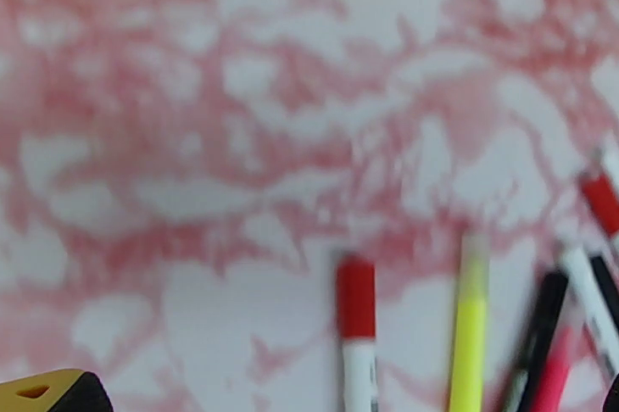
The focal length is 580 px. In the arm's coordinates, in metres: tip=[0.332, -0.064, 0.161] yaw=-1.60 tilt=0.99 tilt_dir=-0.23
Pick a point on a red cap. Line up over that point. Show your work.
Red cap: at (356, 294)
Going straight down, the gripper lands at: (221, 398)
Offset right in the picture ≈ 0.060 m
Offset up in the picture ≈ 0.050 m
Picture right, in the arm's axes = (cos(yaw), sin(yaw)) = (cos(-1.60), sin(-1.60)) = (-0.029, -1.000)
Picture up, in the arm's axes = (-sin(yaw), cos(yaw)) = (1.000, -0.029)
Move = offset right * picture right + offset up * picture up = 0.060 * (-0.029, -1.000) + 0.050 * (1.000, -0.029) = (0.048, -0.061) m
Target = tip + move = (0.332, -0.064) + (0.048, -0.061) = (0.380, -0.125) m
Length of the move = sqrt(0.048^2 + (-0.061)^2) = 0.078 m
Lined up before the move (within 0.02 m)? 0.078 >= 0.02, so no
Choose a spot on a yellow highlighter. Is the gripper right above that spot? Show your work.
Yellow highlighter: at (469, 342)
Going straight down, the gripper lands at: (221, 398)
Offset right in the picture ≈ 0.117 m
Offset up in the picture ≈ 0.026 m
Picture right, in the arm's axes = (cos(yaw), sin(yaw)) = (cos(-1.60), sin(-1.60)) = (-0.029, -1.000)
Picture up, in the arm's axes = (-sin(yaw), cos(yaw)) = (1.000, -0.029)
Move = offset right * picture right + offset up * picture up = 0.117 * (-0.029, -1.000) + 0.026 * (1.000, -0.029) = (0.023, -0.118) m
Target = tip + move = (0.332, -0.064) + (0.023, -0.118) = (0.355, -0.182) m
Length of the move = sqrt(0.023^2 + (-0.118)^2) = 0.120 m
Lined up (within 0.02 m)? 0.120 >= 0.02, so no
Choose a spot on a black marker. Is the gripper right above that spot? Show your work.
Black marker: at (529, 364)
Going straight down, the gripper lands at: (221, 398)
Offset right in the picture ≈ 0.152 m
Offset up in the picture ≈ 0.012 m
Picture right, in the arm's axes = (cos(yaw), sin(yaw)) = (cos(-1.60), sin(-1.60)) = (-0.029, -1.000)
Picture up, in the arm's axes = (-sin(yaw), cos(yaw)) = (1.000, -0.029)
Move = offset right * picture right + offset up * picture up = 0.152 * (-0.029, -1.000) + 0.012 * (1.000, -0.029) = (0.008, -0.152) m
Target = tip + move = (0.332, -0.064) + (0.008, -0.152) = (0.340, -0.216) m
Length of the move = sqrt(0.008^2 + (-0.152)^2) = 0.152 m
Lined up (within 0.02 m)? 0.152 >= 0.02, so no
